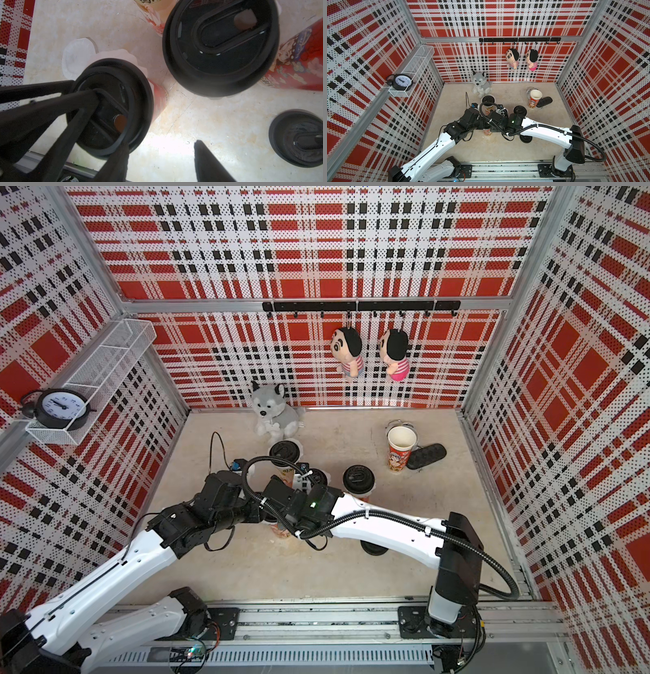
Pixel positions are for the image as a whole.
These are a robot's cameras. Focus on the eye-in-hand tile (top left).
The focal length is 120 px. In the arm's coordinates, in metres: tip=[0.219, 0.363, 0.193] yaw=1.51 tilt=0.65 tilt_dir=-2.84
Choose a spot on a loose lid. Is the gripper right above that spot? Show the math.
Loose lid: at (301, 137)
Where the gripper would land: (181, 118)
Offset right in the picture ≈ 0.204 m
Offset up in the picture ≈ -0.021 m
Picture right, in the arm's axes = (cos(yaw), sin(yaw)) = (cos(1.51), sin(1.51)) = (0.061, 0.998)
Picture up, in the arm's axes = (-sin(yaw), cos(yaw)) = (-0.998, 0.061)
Move = offset right × picture right + offset up × picture up = 0.204 × (0.061, 0.998) + (-0.021) × (-0.998, 0.061) = (0.033, 0.202) m
New position = tip + move = (0.219, 0.363) + (0.033, 0.202) = (0.252, 0.565) m
Distance to move = √(0.033² + 0.202²) = 0.205 m
Lined up (within 0.02 m)? 0.205 ≥ 0.02, so no
